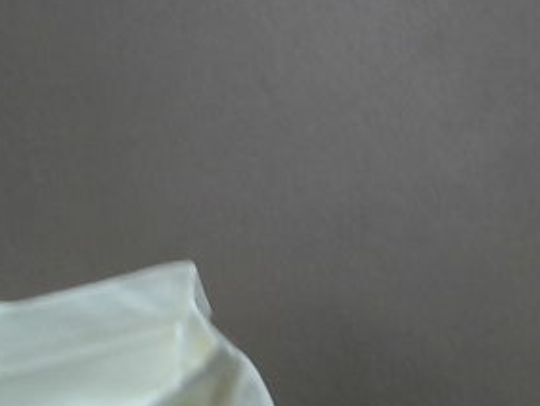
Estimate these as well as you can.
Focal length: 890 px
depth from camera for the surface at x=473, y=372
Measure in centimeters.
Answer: The camera's distance to the surface at x=473, y=372 comes out to 25.5 centimetres.
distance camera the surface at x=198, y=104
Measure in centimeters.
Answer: The distance from the camera to the surface at x=198, y=104 is 29.1 centimetres.
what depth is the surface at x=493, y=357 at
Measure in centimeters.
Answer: Seen from the camera, the surface at x=493, y=357 lies at a depth of 25.6 centimetres.
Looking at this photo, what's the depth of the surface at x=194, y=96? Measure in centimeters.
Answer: Looking through the camera, the surface at x=194, y=96 is about 29.1 centimetres away.
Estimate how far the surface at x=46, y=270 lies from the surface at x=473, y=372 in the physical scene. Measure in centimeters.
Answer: The Euclidean distance from the surface at x=473, y=372 to the surface at x=46, y=270 measures 13.4 centimetres.
